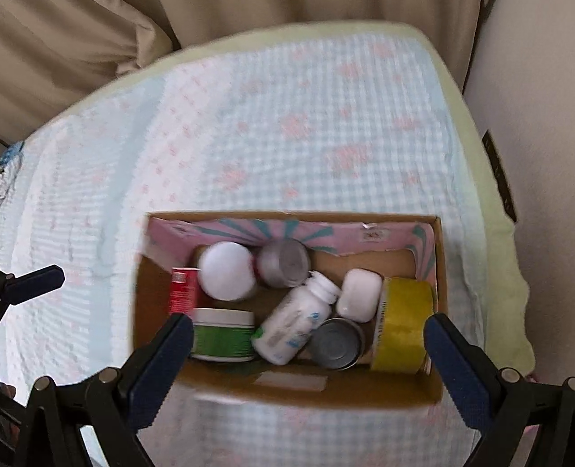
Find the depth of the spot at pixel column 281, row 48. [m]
0.477 metres

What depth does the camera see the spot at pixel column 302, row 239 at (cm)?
29.7 centimetres

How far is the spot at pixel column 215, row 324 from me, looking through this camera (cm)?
27.0 centimetres

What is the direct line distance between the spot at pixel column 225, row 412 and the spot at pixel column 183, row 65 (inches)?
27.4 inches

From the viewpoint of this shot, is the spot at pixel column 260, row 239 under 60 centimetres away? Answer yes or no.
Yes

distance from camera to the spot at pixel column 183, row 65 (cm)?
53.3 centimetres

